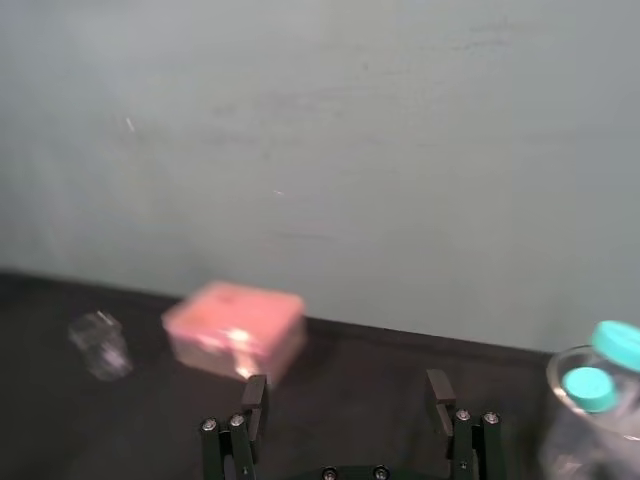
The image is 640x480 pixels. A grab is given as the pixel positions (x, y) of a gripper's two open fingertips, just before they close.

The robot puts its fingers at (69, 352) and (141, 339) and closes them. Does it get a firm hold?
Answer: Yes

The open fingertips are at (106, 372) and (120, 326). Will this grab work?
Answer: Yes

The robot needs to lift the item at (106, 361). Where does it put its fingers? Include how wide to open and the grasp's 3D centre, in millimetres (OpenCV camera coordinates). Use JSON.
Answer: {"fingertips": [[71, 363], [132, 337]], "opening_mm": 60, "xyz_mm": [-234, 110, 414]}

